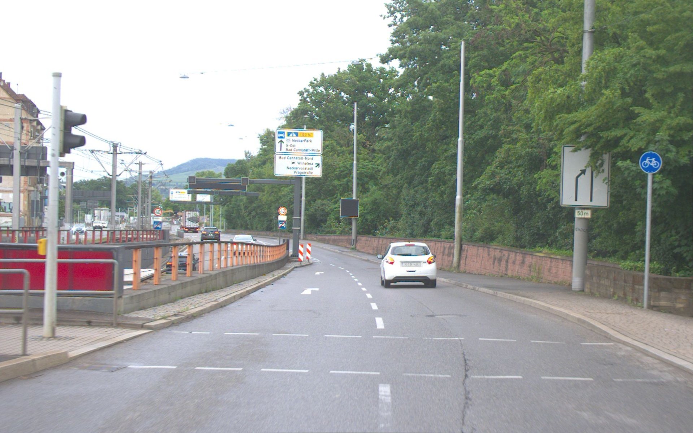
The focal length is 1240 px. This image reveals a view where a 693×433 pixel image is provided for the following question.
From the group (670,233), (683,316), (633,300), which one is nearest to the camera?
(683,316)

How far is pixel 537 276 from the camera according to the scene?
1787 inches

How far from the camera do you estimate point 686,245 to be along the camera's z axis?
3069cm

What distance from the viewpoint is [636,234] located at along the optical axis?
3390 cm

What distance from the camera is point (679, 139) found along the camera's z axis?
27094 millimetres

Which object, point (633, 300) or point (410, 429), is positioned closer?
point (410, 429)

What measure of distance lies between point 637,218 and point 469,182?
1439 inches

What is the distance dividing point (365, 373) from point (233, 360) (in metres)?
1.88

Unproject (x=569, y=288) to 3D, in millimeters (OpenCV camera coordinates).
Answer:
(7129, 2394, 39247)

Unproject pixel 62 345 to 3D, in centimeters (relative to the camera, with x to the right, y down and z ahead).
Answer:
(-341, 160, 1498)

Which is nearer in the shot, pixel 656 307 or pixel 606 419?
pixel 606 419

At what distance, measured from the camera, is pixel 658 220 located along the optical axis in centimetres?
3000

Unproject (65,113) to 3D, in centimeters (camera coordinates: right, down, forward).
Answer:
(-338, -119, 1497)

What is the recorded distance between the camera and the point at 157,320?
20.6m

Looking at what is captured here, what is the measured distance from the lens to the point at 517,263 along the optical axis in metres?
54.6

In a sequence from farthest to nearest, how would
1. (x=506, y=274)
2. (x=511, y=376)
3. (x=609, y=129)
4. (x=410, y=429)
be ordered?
(x=506, y=274), (x=609, y=129), (x=511, y=376), (x=410, y=429)

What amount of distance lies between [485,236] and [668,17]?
39.2 metres

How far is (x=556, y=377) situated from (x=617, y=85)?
17576 millimetres

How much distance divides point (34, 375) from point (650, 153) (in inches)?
761

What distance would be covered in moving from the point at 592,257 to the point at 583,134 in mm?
14277

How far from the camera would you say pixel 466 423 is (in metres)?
9.58

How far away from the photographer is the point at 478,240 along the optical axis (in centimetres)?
6842

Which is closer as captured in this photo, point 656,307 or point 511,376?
point 511,376
